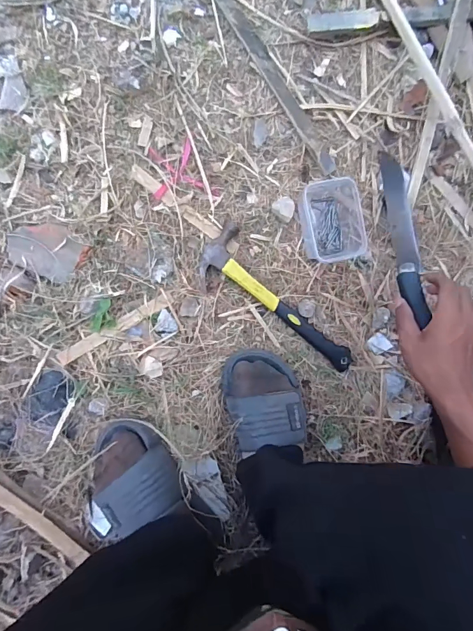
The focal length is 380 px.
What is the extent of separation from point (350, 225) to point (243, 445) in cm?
34.6

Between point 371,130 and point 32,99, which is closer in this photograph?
point 32,99

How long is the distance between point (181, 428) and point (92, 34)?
539 millimetres

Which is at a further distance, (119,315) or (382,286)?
(382,286)

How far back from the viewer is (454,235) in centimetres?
57.4

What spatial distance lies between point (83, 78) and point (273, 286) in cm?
37.4

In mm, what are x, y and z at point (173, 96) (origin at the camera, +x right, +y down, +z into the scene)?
(-84, -293, 504)

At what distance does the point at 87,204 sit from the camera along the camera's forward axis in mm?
495

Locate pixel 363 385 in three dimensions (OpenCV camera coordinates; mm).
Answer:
(192, 105, 569)

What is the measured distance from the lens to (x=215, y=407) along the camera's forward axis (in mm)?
537

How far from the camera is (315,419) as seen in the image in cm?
55.7

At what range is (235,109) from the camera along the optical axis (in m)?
0.52

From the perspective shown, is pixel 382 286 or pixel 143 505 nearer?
pixel 143 505

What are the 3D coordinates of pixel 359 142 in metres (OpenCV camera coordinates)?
(0.176, -0.249, 0.541)

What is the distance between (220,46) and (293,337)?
1.354 feet

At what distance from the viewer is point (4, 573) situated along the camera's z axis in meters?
0.53

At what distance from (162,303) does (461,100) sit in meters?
0.53

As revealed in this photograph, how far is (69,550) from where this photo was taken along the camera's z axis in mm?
533

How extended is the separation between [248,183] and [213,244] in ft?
0.34

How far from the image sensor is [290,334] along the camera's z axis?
0.55m

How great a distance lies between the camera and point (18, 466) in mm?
521
